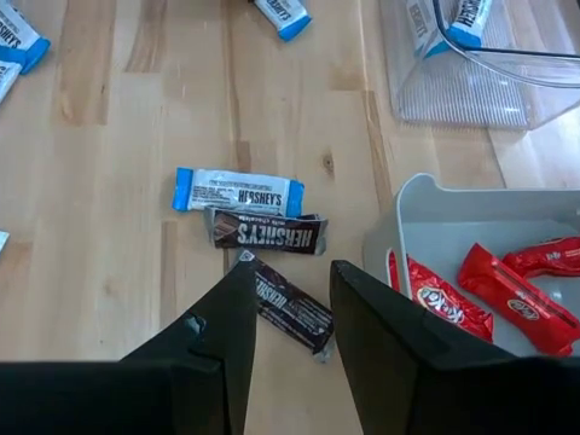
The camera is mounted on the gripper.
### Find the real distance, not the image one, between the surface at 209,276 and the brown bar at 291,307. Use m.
0.060m

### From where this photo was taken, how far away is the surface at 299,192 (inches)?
11.6in

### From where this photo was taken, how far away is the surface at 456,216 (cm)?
29.5cm

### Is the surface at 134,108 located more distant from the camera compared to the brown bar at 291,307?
yes

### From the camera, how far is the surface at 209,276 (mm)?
270mm

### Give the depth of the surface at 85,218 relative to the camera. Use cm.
27.0cm

